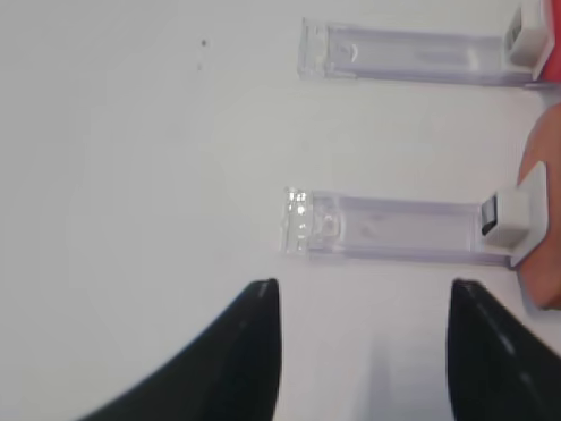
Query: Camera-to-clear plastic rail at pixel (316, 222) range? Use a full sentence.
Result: Measured from the camera, the clear plastic rail at pixel (316, 222) is 0.305m away.
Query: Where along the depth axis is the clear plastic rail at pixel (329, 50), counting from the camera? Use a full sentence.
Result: The clear plastic rail at pixel (329, 50) lies at roughly 0.349m from the camera.
